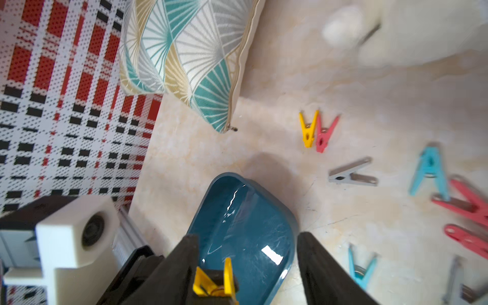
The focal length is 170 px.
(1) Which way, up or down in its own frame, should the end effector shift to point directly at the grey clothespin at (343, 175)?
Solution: Down
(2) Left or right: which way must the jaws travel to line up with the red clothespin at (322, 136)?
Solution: Right
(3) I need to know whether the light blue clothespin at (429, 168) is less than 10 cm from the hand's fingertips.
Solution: Nope
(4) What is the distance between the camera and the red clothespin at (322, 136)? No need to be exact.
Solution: 26 cm
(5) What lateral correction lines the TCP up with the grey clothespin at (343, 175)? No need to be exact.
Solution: 13 cm to the right
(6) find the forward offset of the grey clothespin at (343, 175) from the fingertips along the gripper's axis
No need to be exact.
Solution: 14 cm
